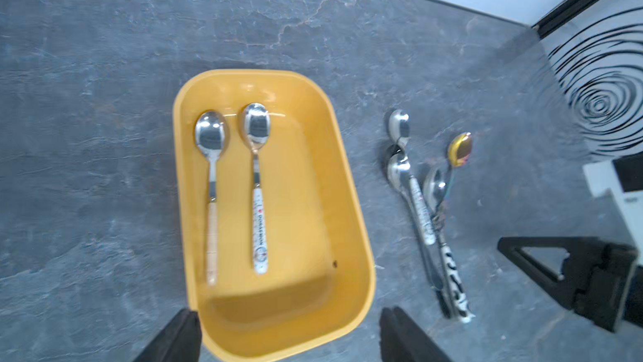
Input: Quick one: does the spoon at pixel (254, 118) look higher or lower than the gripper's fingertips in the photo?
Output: Higher.
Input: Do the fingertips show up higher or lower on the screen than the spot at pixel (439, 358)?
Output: Higher.
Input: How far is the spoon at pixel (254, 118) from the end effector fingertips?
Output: 25 centimetres.
